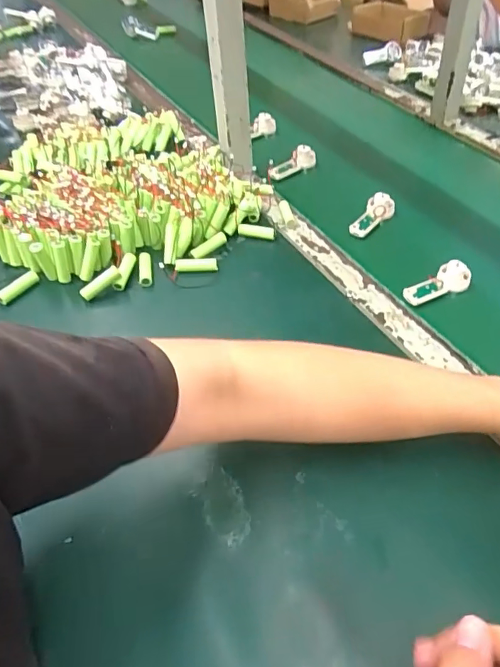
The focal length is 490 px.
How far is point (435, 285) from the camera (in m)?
0.584
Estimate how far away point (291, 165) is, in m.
0.780
